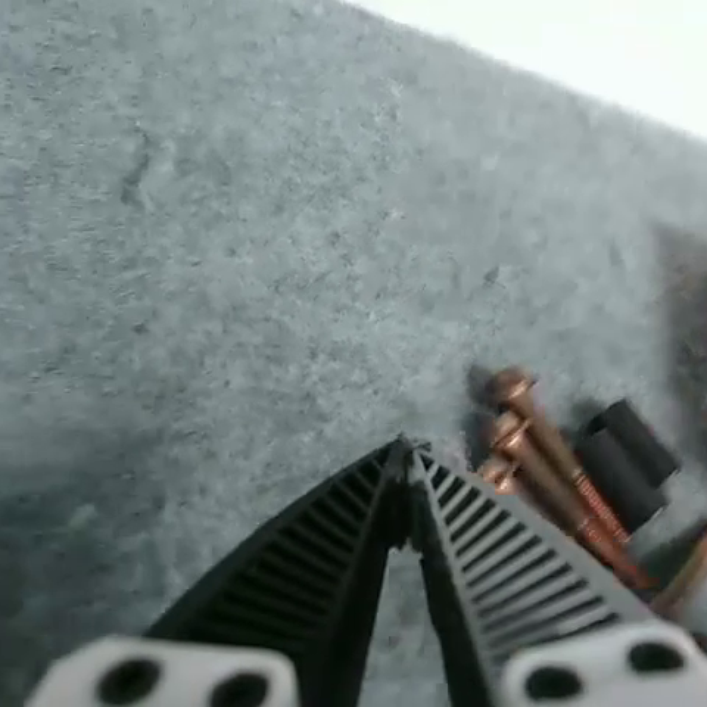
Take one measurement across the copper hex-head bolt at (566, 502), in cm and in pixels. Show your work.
True size ≈ 6.6 cm
Edges: (496, 418), (637, 588)
Size in pixels = sqrt((637 - 496)^2 + (588 - 418)^2) = 221 px
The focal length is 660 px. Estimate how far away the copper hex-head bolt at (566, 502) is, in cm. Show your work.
Depth = focal length * true size / size in pixels = 660 * 6.6 / 221 = 19.7 cm
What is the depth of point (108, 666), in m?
0.071
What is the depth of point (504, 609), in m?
0.087
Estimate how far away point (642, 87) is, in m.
0.404
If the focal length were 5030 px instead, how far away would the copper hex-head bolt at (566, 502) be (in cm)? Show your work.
Depth = focal length * true size / size in pixels = 5030 * 6.6 / 221 = 150.2 cm
